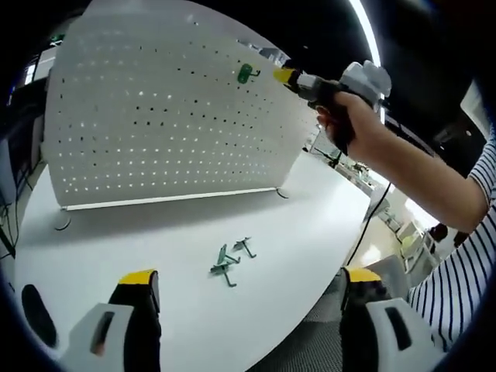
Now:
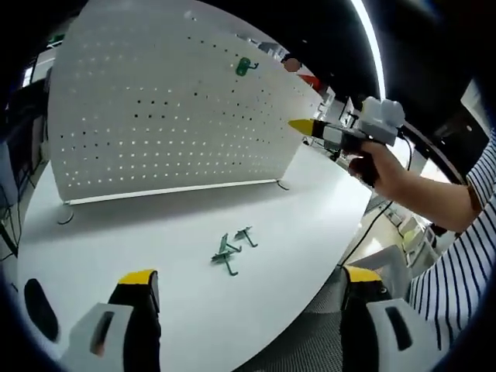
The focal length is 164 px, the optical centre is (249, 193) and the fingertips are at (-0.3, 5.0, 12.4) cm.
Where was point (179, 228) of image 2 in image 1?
[178, 237]
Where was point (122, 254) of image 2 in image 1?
[121, 262]
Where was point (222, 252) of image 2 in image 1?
[221, 263]
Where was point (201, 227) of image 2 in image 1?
[199, 237]
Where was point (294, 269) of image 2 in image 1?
[293, 279]
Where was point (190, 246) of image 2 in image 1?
[189, 257]
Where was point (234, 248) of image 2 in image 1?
[233, 259]
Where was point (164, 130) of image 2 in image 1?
[163, 138]
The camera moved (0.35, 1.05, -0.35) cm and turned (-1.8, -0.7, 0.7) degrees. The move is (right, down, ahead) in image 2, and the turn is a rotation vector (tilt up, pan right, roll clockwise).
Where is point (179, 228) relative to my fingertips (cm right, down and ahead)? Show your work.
In image 1: (178, 237)
Lens distortion: small
Corrected for the turn = (178, 237) rotated by (1.8, 0.7, -0.7) degrees = (181, 232)
Disparity in y = 232 - 228 = 4 px, too small to triangulate
Depth ≈ 29.4 cm
Right of the camera ≈ -13.5 cm
Down from the camera ≈ 6.8 cm
From the fingertips = (right, down, depth) - fingertips = (-13.5, 6.8, 29.4) - (-0.3, 5.0, 12.4) = (-13.2, 1.8, 17.0) cm
Between the fingers? no
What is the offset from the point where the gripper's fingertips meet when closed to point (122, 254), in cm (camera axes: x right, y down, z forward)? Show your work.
In image 1: (121, 262)
Lens distortion: too large to triangulate
Depth ≈ 19.6 cm
Right of the camera ≈ -20.7 cm
Down from the camera ≈ 10.1 cm
From the fingertips = (right, down, depth) - fingertips = (-20.7, 10.1, 19.6) - (-0.3, 5.0, 12.4) = (-20.4, 5.1, 7.2) cm
Between the fingers? no
